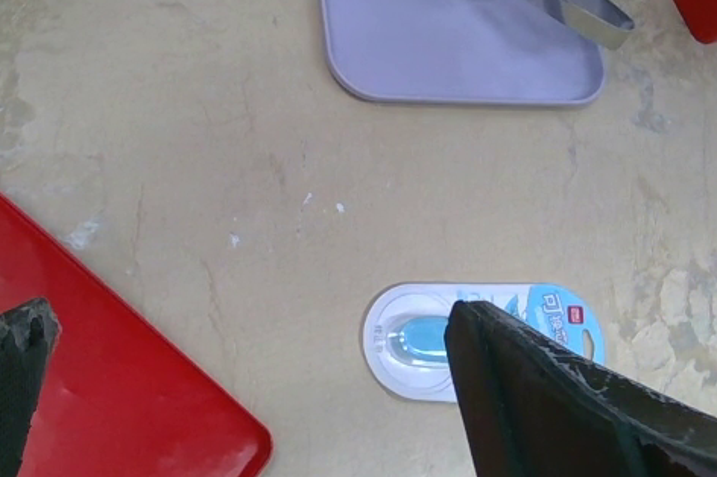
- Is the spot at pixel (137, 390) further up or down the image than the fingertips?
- down
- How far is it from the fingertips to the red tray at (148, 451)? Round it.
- 24cm
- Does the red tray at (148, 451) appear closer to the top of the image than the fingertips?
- no
